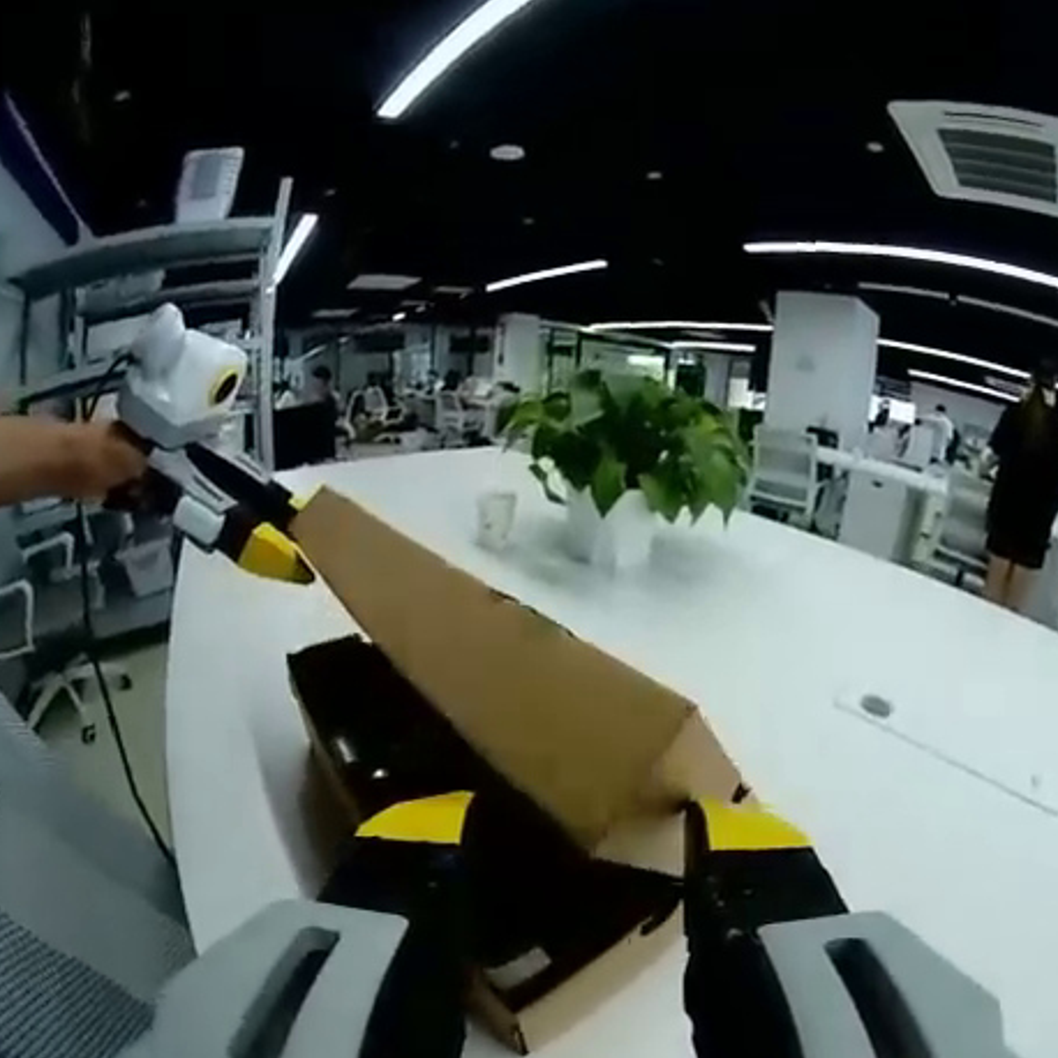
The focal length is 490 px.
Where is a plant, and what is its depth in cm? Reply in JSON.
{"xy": [615, 437], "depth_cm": 63.5}
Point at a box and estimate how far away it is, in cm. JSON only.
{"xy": [606, 749], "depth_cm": 10.3}
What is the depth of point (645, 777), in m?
0.097
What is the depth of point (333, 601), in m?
0.576
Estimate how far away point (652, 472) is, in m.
0.649
